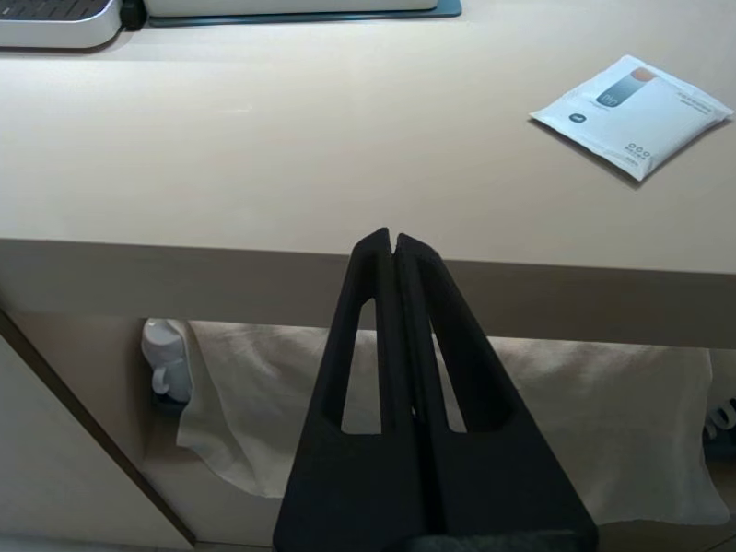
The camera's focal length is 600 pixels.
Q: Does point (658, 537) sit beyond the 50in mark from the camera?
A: no
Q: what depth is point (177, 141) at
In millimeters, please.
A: approx. 456mm
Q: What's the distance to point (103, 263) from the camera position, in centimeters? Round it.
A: approx. 41cm
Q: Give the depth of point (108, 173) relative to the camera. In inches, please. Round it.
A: approx. 17in
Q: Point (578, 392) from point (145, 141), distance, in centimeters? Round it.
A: approx. 55cm
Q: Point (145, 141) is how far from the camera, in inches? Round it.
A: approx. 18in
